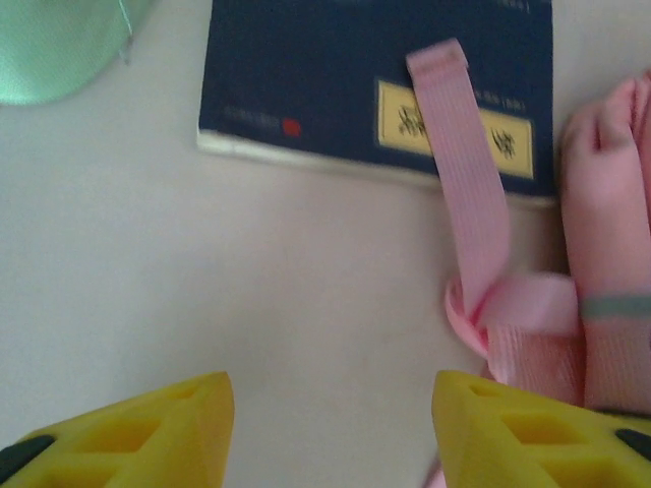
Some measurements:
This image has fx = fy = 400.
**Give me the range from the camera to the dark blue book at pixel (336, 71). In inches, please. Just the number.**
7.0

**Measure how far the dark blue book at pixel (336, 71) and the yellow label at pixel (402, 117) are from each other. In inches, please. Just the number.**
1.4

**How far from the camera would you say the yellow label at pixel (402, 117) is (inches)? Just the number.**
7.3

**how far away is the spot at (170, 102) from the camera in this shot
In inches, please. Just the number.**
6.5

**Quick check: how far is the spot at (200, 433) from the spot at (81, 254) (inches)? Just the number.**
4.3

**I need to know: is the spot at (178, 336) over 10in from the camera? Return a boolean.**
false

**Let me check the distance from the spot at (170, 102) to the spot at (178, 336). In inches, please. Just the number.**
3.8

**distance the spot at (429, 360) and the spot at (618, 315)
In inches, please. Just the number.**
3.4

